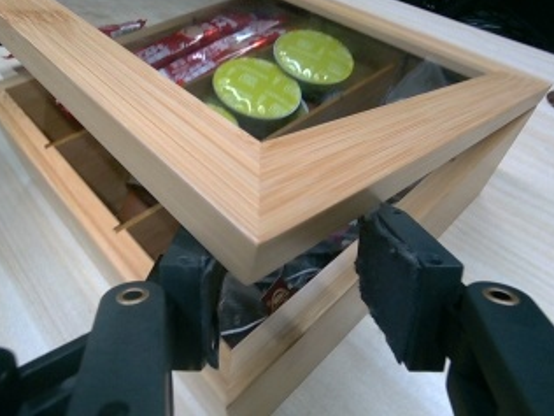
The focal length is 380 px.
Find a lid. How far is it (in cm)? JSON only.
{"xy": [258, 92], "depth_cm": 22.3}
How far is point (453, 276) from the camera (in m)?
0.068
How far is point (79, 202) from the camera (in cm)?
16.2
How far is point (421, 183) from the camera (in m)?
0.171
